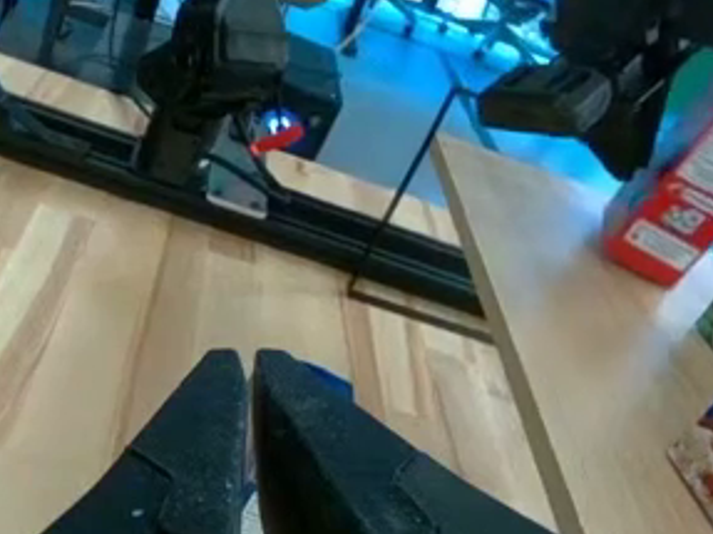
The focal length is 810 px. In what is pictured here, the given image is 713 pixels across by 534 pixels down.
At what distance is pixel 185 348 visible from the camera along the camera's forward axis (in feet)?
1.655

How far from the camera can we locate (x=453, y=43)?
396.8 cm

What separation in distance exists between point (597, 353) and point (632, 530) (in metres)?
0.114

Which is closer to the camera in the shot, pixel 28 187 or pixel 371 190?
pixel 28 187

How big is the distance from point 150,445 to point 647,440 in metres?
0.320

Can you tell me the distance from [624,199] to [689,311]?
0.233 ft

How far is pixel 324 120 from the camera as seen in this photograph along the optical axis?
6.829 feet

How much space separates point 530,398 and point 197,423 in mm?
286

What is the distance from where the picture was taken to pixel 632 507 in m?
0.317

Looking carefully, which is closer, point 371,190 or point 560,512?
point 560,512

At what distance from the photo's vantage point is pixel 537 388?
0.356m

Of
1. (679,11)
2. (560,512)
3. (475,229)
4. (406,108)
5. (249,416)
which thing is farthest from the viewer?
(406,108)

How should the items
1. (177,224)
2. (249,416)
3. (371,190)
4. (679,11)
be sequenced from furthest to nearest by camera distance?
1. (371,190)
2. (177,224)
3. (679,11)
4. (249,416)

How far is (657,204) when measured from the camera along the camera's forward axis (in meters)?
0.480

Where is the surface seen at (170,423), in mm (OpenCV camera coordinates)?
(-19, 16, 80)

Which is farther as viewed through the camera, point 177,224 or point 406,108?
point 406,108

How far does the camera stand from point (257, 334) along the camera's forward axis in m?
0.551

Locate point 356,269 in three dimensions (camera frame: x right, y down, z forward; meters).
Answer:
(-0.003, 0.002, 0.667)

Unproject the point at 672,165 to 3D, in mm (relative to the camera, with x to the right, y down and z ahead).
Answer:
(163, -55, 471)

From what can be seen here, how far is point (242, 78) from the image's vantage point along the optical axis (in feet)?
1.884

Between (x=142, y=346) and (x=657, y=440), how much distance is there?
0.283 meters

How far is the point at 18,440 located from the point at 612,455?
0.891ft

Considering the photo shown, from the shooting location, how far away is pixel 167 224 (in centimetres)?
61.3
